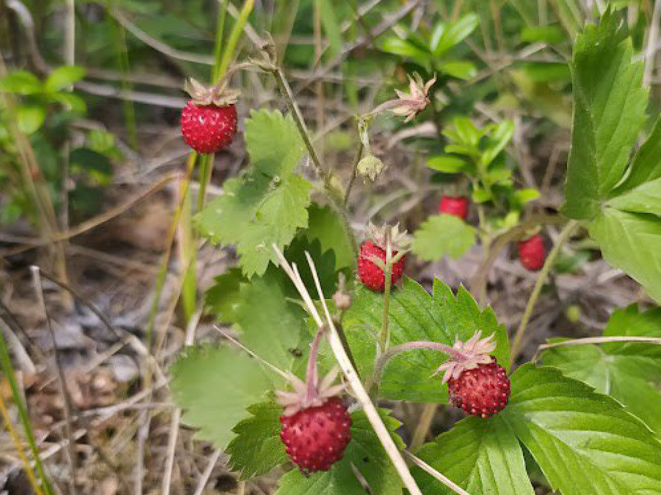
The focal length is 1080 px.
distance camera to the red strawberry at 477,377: 8 inches
